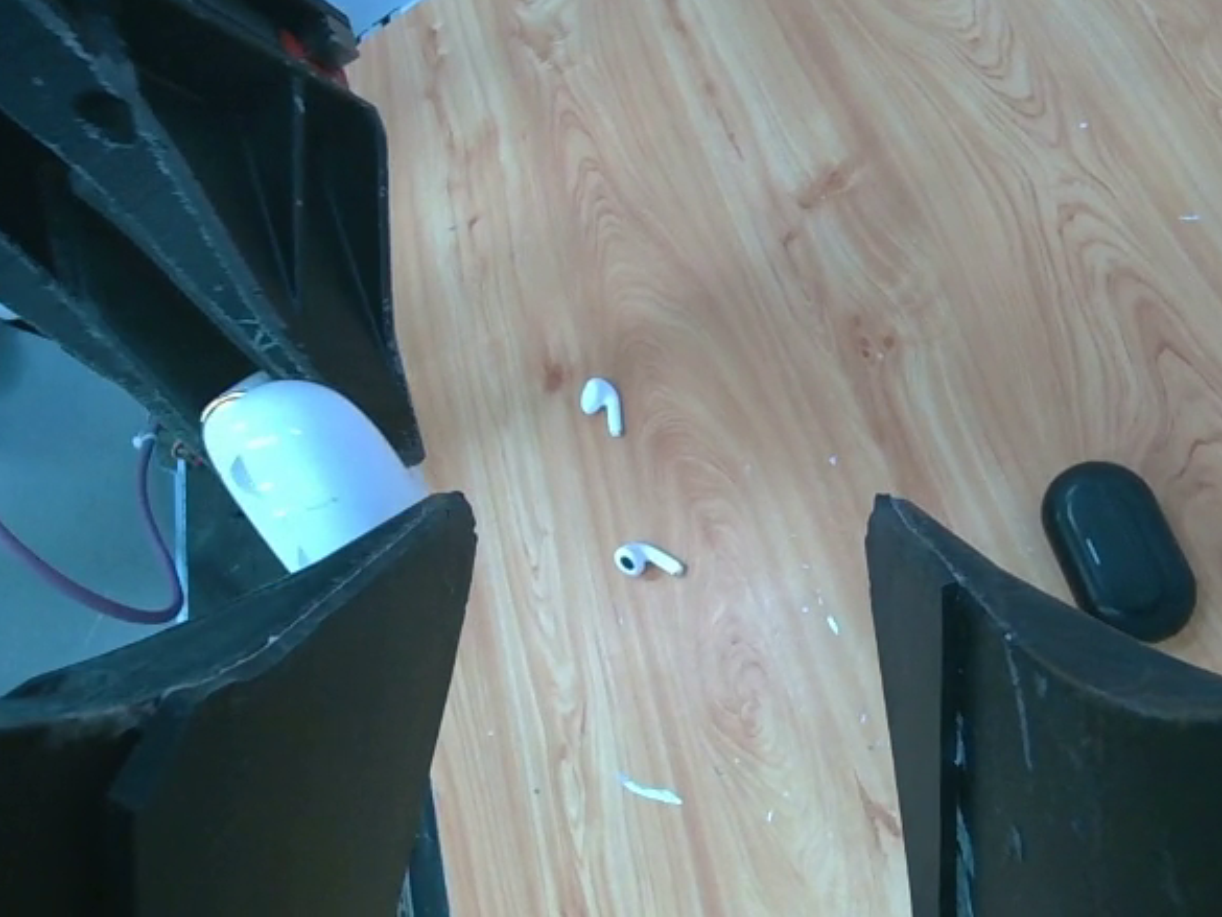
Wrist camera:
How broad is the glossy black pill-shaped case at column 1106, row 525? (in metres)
0.039

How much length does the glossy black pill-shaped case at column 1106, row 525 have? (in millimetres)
65

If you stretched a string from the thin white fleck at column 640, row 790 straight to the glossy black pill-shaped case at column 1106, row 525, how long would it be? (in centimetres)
21.8

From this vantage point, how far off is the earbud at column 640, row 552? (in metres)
0.412

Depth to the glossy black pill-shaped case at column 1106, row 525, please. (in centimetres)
31.6

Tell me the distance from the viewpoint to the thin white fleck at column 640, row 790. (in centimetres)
38.1

